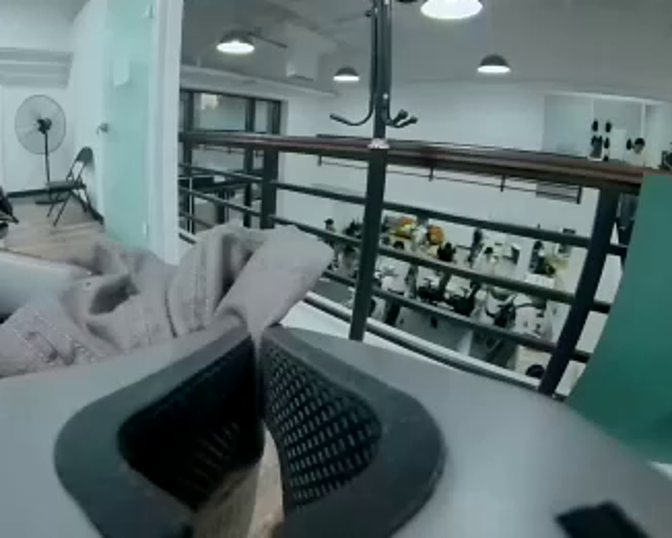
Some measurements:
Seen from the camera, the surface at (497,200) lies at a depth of 6.08 m.
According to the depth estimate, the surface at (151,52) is 1.29 m from the camera.
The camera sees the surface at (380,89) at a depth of 0.70 m.
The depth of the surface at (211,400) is 0.10 m.
